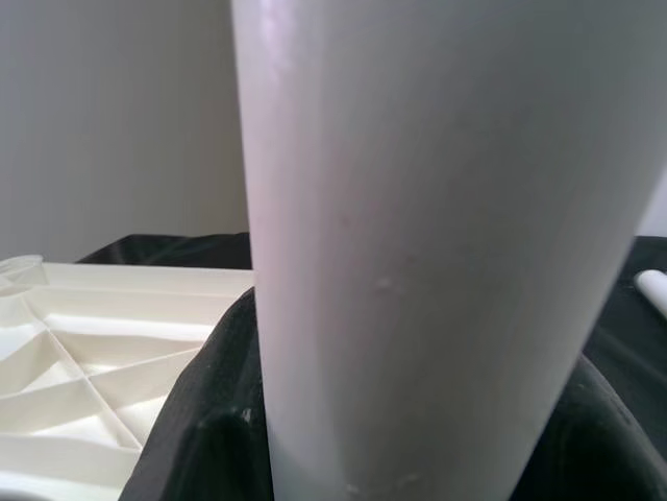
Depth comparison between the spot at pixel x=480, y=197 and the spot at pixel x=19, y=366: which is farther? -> spot at pixel x=19, y=366
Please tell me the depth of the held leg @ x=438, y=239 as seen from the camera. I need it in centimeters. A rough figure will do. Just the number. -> 5
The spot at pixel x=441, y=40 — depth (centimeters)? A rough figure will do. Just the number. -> 4
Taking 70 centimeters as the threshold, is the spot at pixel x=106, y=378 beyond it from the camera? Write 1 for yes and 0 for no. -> 0
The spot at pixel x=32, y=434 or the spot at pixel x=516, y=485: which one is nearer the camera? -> spot at pixel x=516, y=485
